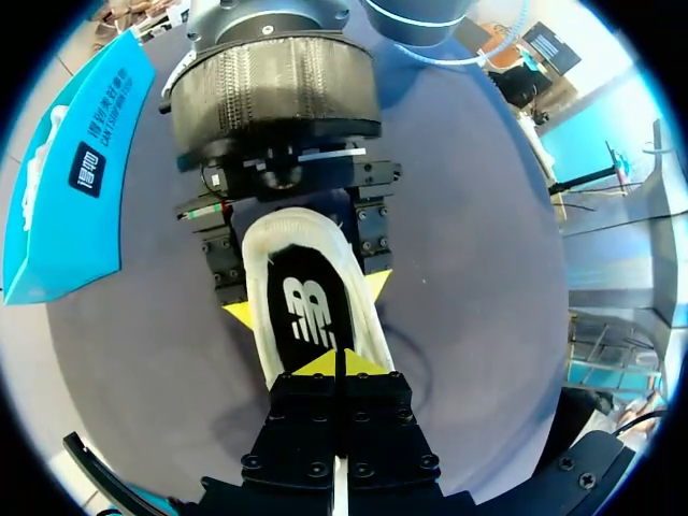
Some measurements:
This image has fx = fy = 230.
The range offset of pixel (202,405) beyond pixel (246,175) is 5.8 cm.
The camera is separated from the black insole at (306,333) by 16.0 cm.
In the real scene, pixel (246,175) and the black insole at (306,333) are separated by 11.4 cm, point to point.
